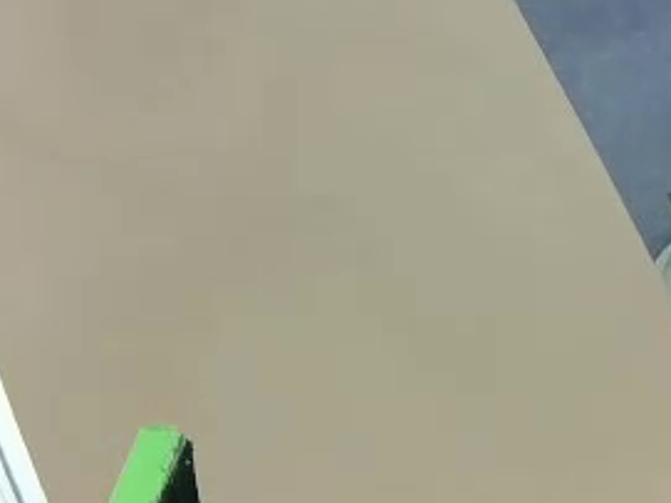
The spot at pixel (290,97) sits 82.4 cm from the camera.
The z-distance from the camera to the spot at pixel (565,224) is 84.0 cm.
From the look of it, the spot at pixel (484,276) is 80.9 cm from the camera.
In the comparison between the spot at pixel (87,407) and the spot at pixel (476,199), the closer to the camera is the spot at pixel (87,407).
The spot at pixel (209,296) has a depth from the camera of 75.8 cm.
